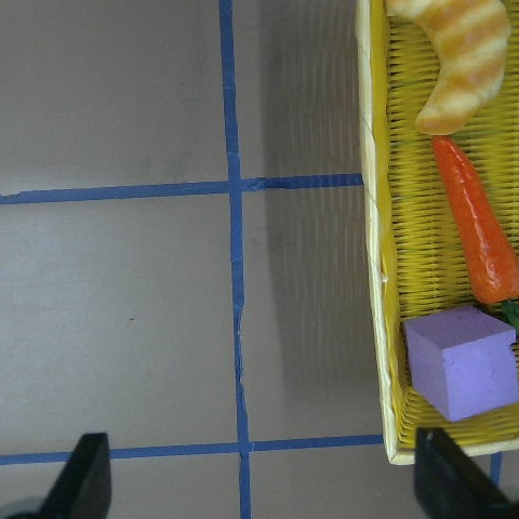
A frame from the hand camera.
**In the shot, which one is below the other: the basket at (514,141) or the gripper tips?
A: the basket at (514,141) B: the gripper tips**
B

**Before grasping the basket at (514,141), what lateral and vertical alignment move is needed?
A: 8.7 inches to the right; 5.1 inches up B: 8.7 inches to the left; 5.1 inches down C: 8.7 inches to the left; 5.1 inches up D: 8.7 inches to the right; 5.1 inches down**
A

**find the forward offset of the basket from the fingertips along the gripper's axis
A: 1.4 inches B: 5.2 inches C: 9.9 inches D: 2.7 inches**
C

